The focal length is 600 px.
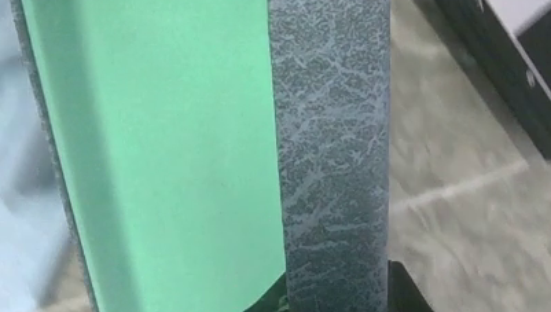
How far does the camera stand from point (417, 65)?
0.236 meters

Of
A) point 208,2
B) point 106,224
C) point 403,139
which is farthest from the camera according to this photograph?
point 403,139

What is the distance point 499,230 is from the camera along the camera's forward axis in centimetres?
25.1

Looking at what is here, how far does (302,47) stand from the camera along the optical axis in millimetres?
84

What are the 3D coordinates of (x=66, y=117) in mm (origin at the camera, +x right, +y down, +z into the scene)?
(-54, -10, 168)

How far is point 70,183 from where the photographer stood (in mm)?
174

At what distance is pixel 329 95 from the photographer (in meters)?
0.086

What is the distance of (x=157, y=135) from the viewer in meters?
0.172

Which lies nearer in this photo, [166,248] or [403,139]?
[166,248]

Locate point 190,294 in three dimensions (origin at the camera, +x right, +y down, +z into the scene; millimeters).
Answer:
(-26, 44, 191)

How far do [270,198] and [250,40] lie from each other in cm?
4.6

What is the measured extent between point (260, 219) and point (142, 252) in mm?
37

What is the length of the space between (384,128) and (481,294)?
0.643 ft

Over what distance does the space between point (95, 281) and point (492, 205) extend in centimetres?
16.1

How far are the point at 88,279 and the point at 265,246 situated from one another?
2.08 inches

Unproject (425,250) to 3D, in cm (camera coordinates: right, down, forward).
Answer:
(6.5, 4.1, 25.0)

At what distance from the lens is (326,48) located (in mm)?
84

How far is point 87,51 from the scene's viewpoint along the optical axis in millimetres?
163

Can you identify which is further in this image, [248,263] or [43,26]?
[248,263]

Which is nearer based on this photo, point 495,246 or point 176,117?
point 176,117

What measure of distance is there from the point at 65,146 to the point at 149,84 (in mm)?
28

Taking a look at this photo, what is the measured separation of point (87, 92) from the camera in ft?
0.548

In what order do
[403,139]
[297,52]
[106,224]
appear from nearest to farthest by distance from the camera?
1. [297,52]
2. [106,224]
3. [403,139]
